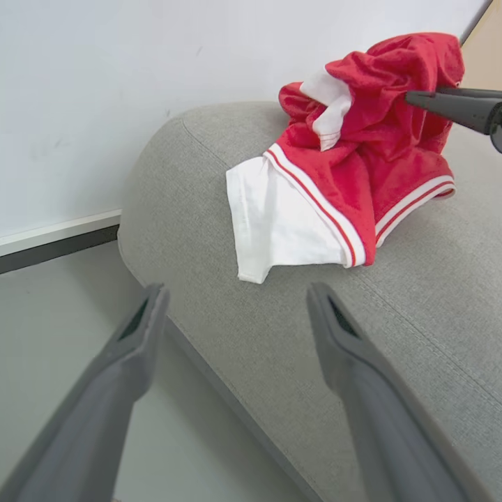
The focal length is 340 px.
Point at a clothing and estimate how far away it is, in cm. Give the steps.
Position in the image: (354, 160)
Opposite edges: (226, 176), (446, 139)
Apparent size = √((446 − 226)² + (176 − 139)²) = 223 px
True size ≈ 23.4 cm
Distance = focal length × true size / apparent size = 340 × 23.4 / 223 = 35.7 cm
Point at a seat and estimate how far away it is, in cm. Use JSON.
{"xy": [445, 314], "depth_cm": 29.0}
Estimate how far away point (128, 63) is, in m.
0.458
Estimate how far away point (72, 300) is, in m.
0.561
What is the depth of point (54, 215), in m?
0.551
